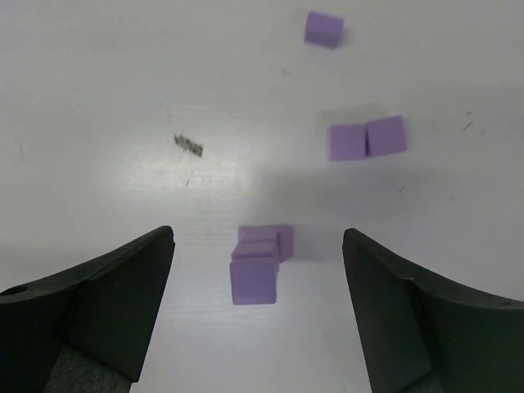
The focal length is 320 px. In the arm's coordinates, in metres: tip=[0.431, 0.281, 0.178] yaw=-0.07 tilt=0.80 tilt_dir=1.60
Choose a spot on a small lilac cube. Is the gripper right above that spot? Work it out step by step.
Small lilac cube: at (254, 274)
Where the gripper would land: (281, 201)
Offset right in the picture ~ -0.010 m
Offset up in the picture ~ -0.039 m
Picture right, in the arm's axes = (cos(yaw), sin(yaw)) = (cos(-0.07), sin(-0.07)) = (0.998, -0.070)
Picture up, in the arm's axes = (-sin(yaw), cos(yaw)) = (0.070, 0.998)
Move = offset right * picture right + offset up * picture up = -0.010 * (0.998, -0.070) + (-0.039) * (0.070, 0.998) = (-0.013, -0.038) m
Target = tip + move = (0.431, 0.281) + (-0.013, -0.038) = (0.418, 0.243) m
Length of the move = sqrt((-0.013)**2 + (-0.038)**2) = 0.040 m
Lined up (within 0.02 m)? 0.040 >= 0.02, so no
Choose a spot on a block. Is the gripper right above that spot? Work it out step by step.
Block: at (346, 137)
Where the gripper would land: (281, 201)
Offset right in the picture ~ 0.057 m
Offset up in the picture ~ 0.058 m
Picture right, in the arm's axes = (cos(yaw), sin(yaw)) = (cos(-0.07), sin(-0.07)) = (0.998, -0.070)
Picture up, in the arm's axes = (-sin(yaw), cos(yaw)) = (0.070, 0.998)
Move = offset right * picture right + offset up * picture up = 0.057 * (0.998, -0.070) + 0.058 * (0.070, 0.998) = (0.061, 0.054) m
Target = tip + move = (0.431, 0.281) + (0.061, 0.054) = (0.492, 0.335) m
Length of the move = sqrt(0.061**2 + 0.054**2) = 0.081 m
Lined up (within 0.02 m)? 0.081 >= 0.02, so no
